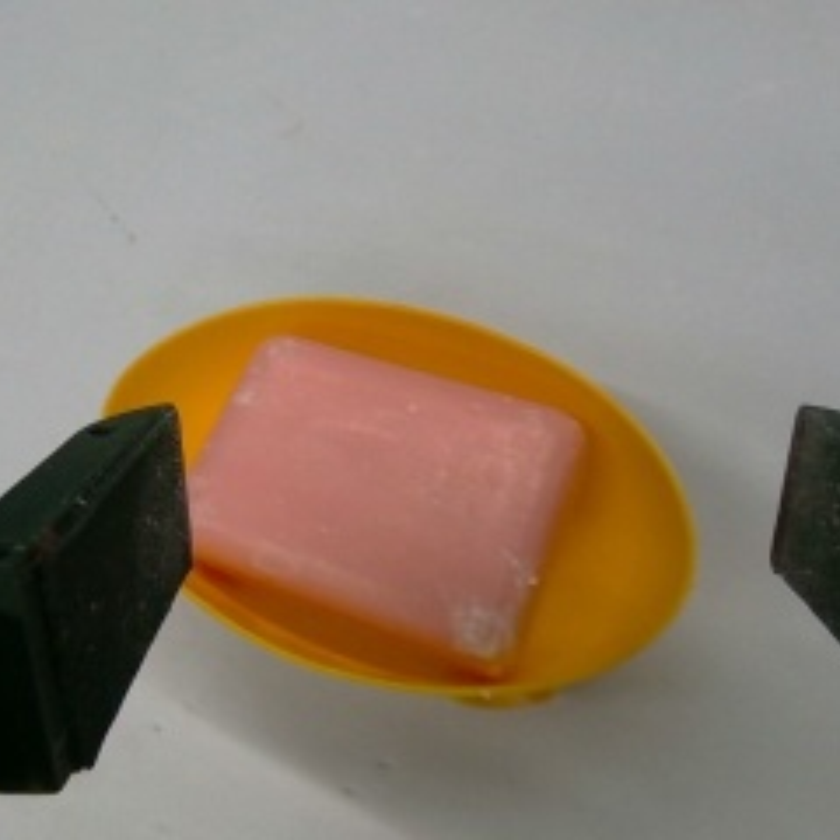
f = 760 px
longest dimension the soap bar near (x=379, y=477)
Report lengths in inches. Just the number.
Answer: 3
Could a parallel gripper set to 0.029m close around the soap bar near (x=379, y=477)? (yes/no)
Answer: no
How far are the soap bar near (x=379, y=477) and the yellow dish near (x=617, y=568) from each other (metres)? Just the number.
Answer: 0.05
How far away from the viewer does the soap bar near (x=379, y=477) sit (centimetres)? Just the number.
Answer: 15
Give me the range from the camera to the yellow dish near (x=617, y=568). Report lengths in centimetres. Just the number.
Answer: 15
